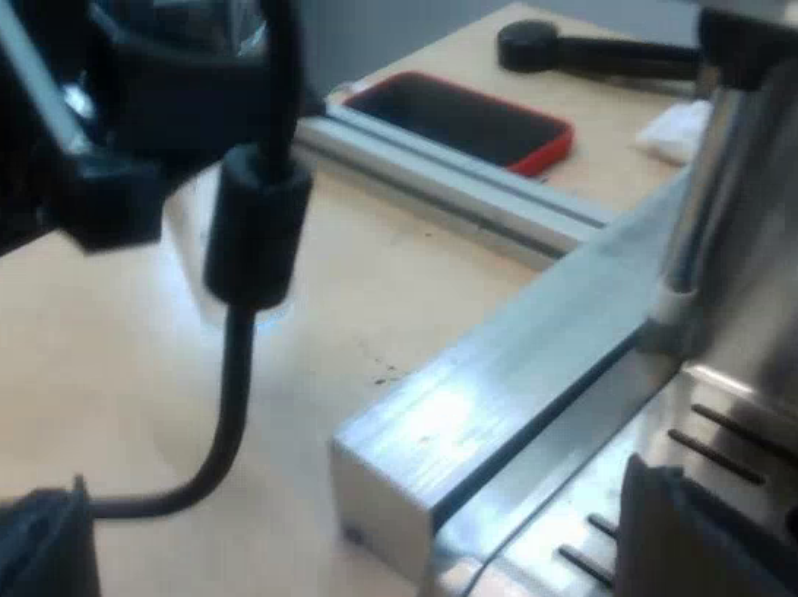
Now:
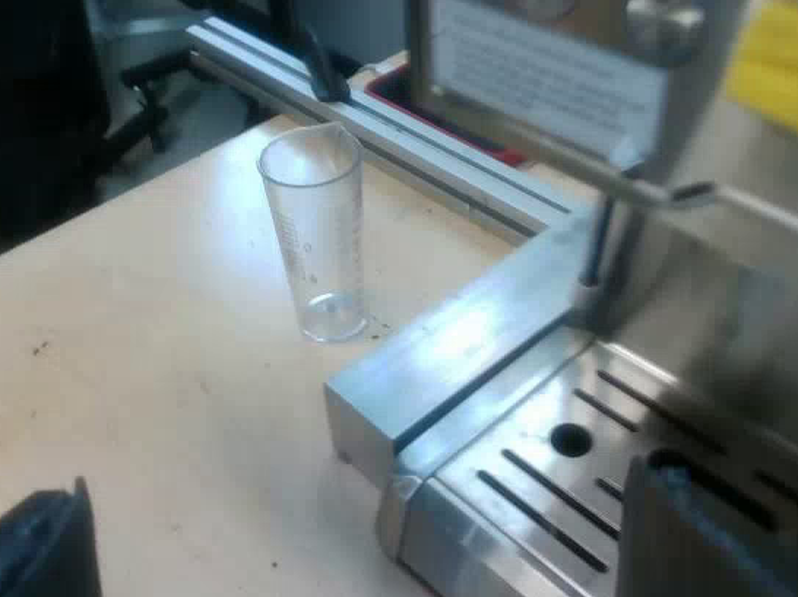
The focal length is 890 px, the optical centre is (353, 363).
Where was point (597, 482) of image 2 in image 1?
hidden
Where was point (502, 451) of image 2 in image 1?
[586, 518]
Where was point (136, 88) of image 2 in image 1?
hidden
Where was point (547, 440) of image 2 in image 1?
hidden
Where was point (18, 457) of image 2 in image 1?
out of view
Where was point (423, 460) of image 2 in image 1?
[477, 536]
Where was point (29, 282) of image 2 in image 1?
out of view
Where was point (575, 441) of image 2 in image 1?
hidden
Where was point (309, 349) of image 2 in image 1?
[297, 400]
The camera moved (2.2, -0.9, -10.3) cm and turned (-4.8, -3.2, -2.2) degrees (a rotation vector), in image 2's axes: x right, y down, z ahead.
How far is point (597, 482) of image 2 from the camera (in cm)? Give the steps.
In image 1: hidden, so can't triangulate
Depth by eye ~ 36.2 cm
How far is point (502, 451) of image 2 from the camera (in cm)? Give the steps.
In image 1: (586, 518)
Lens distortion: small
Corrected for the turn = (586, 518) rotated by (4.8, 3.2, 2.2) degrees = (632, 454)
Disparity in x = 632 - 502 = 130 px
Pixels from centre = 632 - 353 = 279 px
Depth = (focal length * move right - pixels from centre * move ahead) / disparity = (890 * 2.2 - 279 * (-10.3)) / 130 = (1958 - (-2873.7)) / 130 = 4831.7 / 130 = 37.2 cm
